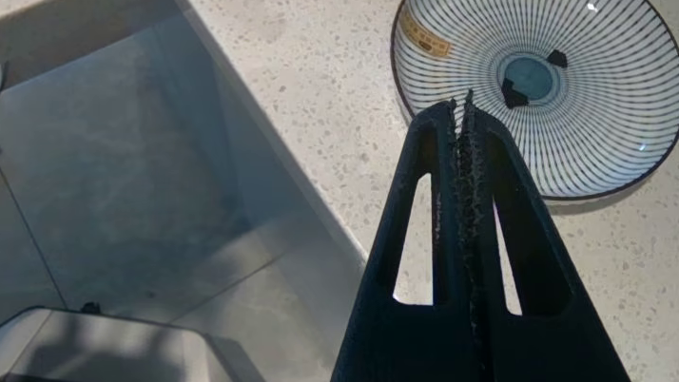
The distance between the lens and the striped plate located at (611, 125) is 14 inches.
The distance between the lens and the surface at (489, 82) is 15 inches.
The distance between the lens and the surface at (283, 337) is 46 inches.
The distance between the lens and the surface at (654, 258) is 14 inches.
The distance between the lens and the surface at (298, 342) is 46 inches.
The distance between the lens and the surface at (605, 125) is 14 inches.
